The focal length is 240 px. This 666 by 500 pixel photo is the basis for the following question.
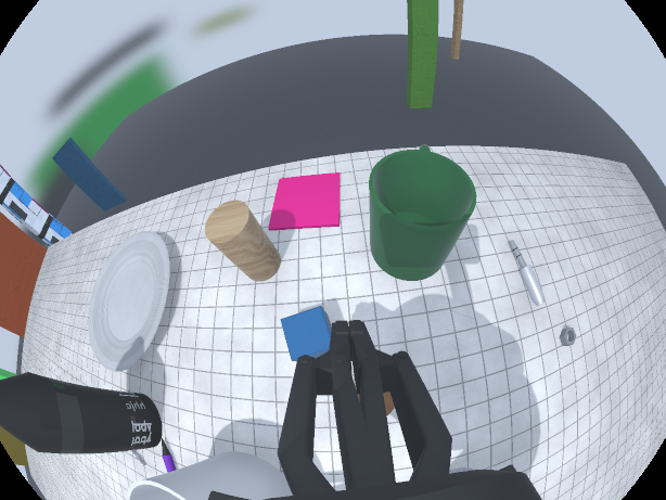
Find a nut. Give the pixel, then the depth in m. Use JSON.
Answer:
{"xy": [570, 334], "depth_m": 0.135}

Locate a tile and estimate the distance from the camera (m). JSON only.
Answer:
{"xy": [306, 202], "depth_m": 0.245}

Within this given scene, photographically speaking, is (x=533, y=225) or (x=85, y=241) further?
(x=85, y=241)

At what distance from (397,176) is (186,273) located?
23.5cm

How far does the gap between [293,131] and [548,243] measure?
1531mm

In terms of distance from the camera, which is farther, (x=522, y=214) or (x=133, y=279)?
(x=133, y=279)

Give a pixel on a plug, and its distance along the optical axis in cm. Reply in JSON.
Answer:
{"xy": [528, 277], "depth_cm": 16.3}

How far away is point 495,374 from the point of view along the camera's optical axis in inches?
5.59

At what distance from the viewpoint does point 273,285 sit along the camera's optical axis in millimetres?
208

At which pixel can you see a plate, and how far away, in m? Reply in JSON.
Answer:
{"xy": [128, 300], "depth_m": 0.217}

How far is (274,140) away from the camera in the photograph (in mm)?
1397

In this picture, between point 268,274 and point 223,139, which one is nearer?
point 268,274

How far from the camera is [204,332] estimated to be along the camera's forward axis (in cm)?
19.3

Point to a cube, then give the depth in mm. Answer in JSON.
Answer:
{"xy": [307, 333], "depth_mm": 153}

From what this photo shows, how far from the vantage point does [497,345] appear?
15.3 centimetres

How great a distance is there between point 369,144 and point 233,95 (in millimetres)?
1803

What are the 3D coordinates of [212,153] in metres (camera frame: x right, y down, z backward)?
(-0.869, -0.693, -1.468)

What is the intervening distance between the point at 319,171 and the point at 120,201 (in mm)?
2145

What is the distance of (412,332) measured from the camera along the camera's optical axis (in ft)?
0.564

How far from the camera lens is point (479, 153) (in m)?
0.256

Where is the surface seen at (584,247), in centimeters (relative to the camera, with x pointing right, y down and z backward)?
(29.9, -0.2, -17.1)

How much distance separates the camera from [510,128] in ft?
4.028

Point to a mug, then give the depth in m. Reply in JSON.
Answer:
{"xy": [418, 201], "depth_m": 0.204}
